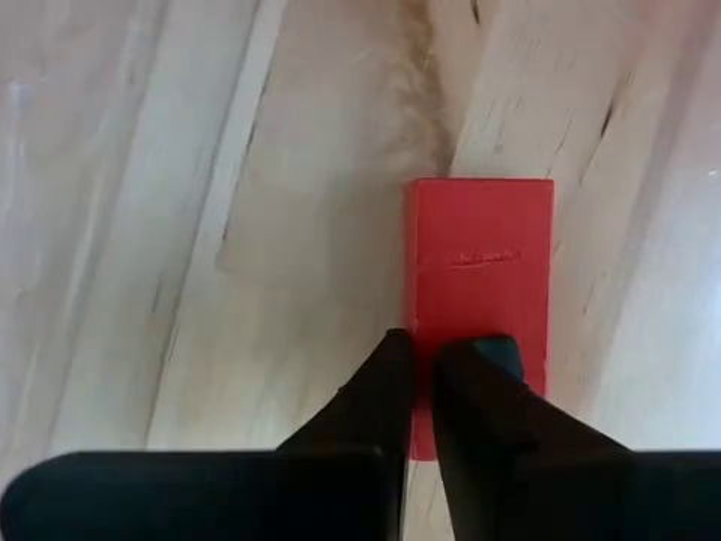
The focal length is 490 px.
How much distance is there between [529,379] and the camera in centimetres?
10.0

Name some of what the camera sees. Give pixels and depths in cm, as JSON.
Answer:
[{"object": "red block", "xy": [479, 286], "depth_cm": 9.6}]

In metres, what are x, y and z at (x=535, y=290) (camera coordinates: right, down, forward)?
(0.036, 0.004, 0.098)

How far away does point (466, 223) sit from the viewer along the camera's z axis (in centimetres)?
9.5

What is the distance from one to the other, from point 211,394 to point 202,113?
6.3cm

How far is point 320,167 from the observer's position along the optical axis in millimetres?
110

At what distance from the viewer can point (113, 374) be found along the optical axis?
4.42 inches

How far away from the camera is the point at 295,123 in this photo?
4.27 inches

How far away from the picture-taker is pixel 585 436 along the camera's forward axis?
0.060 metres

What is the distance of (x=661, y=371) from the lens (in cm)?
11.8

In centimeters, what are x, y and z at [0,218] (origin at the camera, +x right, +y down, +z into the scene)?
(-7.8, -1.1, 10.8)

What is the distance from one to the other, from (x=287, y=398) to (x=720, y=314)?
0.358 feet

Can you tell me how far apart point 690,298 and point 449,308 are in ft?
0.222

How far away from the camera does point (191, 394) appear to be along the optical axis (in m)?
0.114

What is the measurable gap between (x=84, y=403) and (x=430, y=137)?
9.9 centimetres
